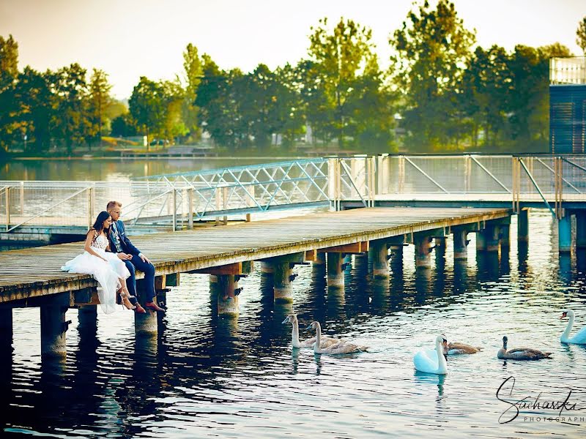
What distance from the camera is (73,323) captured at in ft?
87.8

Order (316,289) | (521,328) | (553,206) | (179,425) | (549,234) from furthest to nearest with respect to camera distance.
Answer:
(549,234), (553,206), (316,289), (521,328), (179,425)

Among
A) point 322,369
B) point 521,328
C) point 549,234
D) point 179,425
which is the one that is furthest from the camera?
point 549,234

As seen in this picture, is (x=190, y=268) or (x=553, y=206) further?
(x=553, y=206)

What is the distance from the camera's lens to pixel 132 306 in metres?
22.3

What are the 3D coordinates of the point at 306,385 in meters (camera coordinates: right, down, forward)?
(0.23, 2.85, 20.59)

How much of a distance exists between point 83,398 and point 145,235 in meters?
10.7

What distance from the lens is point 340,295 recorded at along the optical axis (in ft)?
100

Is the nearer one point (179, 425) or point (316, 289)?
point (179, 425)

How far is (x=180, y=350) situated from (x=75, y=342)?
8.23 ft

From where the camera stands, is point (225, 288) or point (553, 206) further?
point (553, 206)

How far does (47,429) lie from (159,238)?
1186 centimetres

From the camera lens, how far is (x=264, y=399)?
19.6 m

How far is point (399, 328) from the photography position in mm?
25857

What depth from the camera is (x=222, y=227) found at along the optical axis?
32.7 m

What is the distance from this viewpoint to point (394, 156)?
43.4 m

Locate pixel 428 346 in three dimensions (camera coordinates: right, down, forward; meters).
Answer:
(2.68, 2.52, 23.70)

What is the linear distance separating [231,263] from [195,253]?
899 millimetres

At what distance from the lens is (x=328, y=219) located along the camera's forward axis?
34999 millimetres

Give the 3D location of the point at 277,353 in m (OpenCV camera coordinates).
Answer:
(-0.31, 2.62, 23.30)

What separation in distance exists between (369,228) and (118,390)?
12.4m

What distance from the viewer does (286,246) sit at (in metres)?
27.5

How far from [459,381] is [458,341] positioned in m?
3.51
